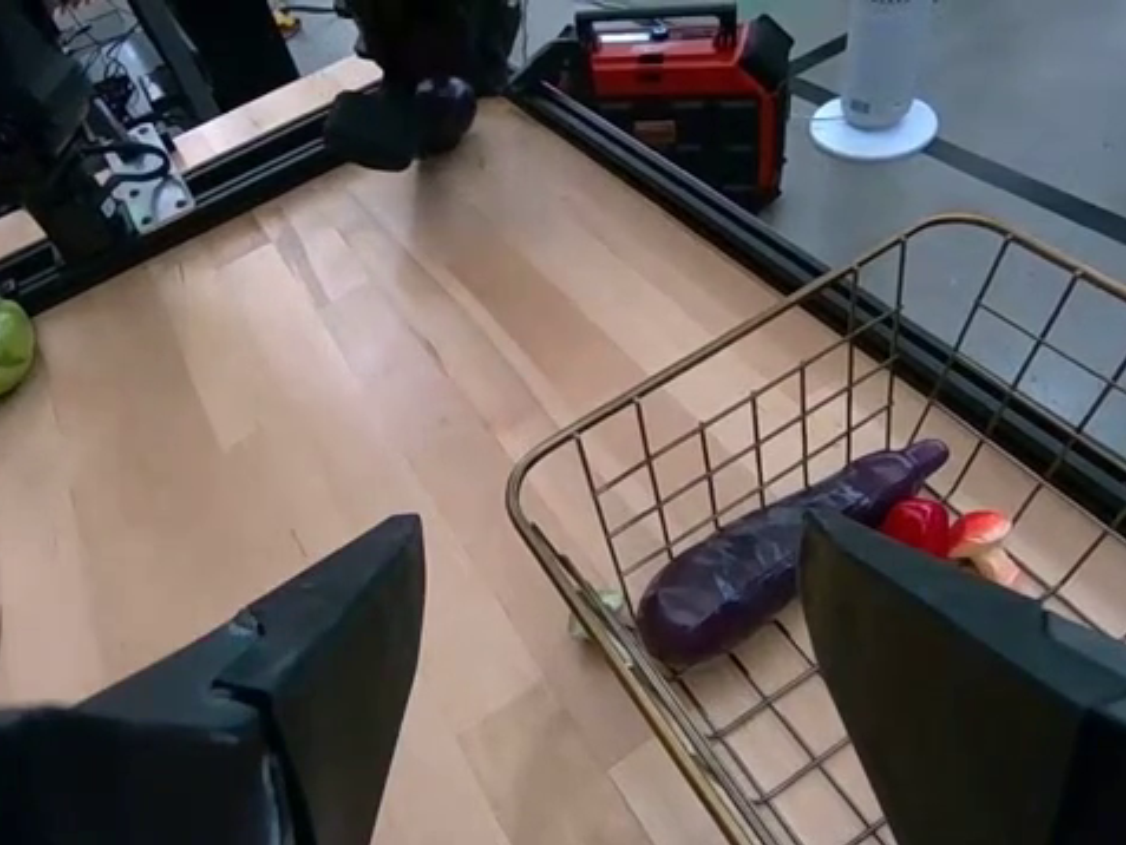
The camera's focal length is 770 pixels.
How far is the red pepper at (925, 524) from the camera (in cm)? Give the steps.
True size ≈ 2.6 cm
Edges: (890, 510), (947, 533)
Size in pixels = √((947 − 890)² + (533 − 510)²) = 61 px
Distance = focal length × true size / size in pixels = 770 × 2.6 / 61 = 32.8 cm
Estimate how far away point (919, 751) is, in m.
0.078
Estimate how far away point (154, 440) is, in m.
0.490
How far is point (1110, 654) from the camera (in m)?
0.065
